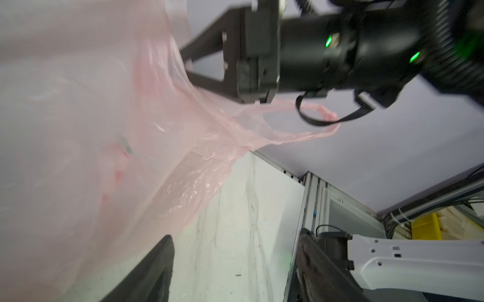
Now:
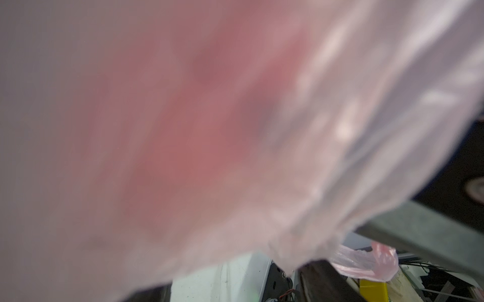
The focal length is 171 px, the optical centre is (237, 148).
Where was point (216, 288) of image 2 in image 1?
[251, 251]
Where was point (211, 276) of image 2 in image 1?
[245, 243]
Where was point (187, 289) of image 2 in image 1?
[227, 253]
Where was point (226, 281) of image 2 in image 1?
[259, 246]
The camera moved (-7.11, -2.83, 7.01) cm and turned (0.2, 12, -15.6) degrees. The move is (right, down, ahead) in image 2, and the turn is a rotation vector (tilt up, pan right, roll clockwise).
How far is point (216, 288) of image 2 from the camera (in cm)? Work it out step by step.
Same point in image 1: (251, 251)
Lens distortion: small, but non-square pixels can throw off triangulation
Estimated depth ≈ 31.3 cm
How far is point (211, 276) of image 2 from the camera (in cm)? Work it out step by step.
Same point in image 1: (245, 243)
Lens distortion: small, but non-square pixels can throw off triangulation
Estimated depth ≈ 31.7 cm
